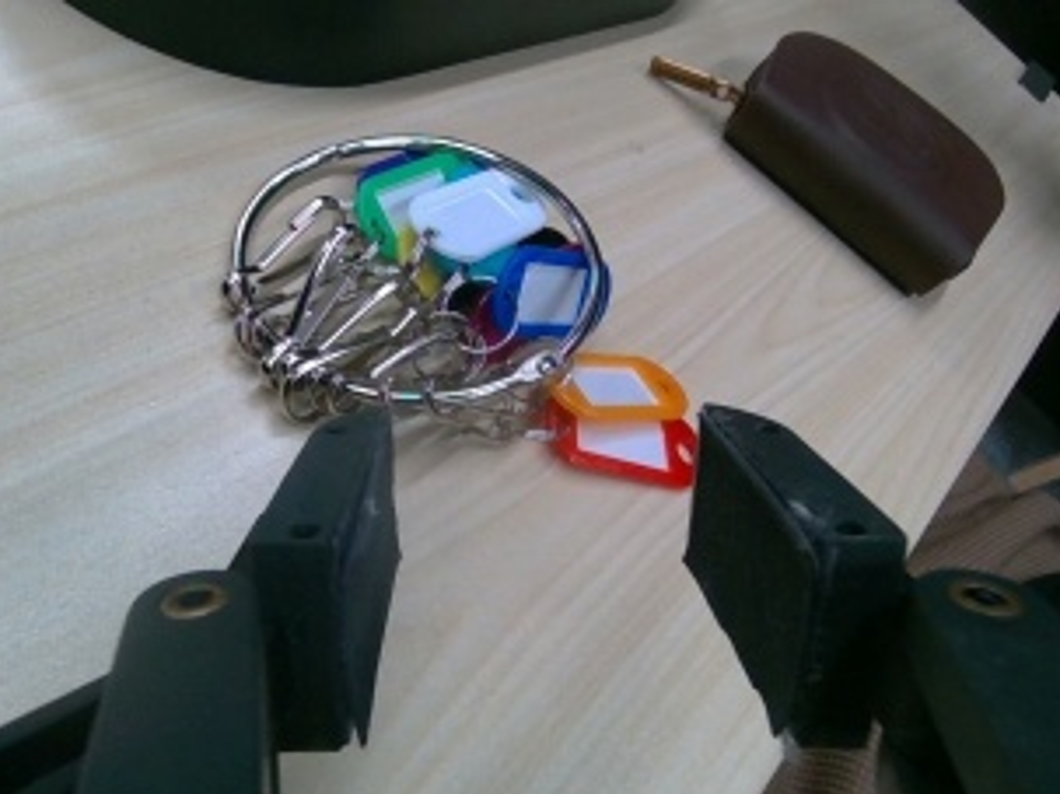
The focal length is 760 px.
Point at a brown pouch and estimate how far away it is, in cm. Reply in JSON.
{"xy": [834, 131], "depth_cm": 26.7}
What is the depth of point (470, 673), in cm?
14.8
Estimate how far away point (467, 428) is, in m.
0.172
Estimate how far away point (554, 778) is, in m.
0.144
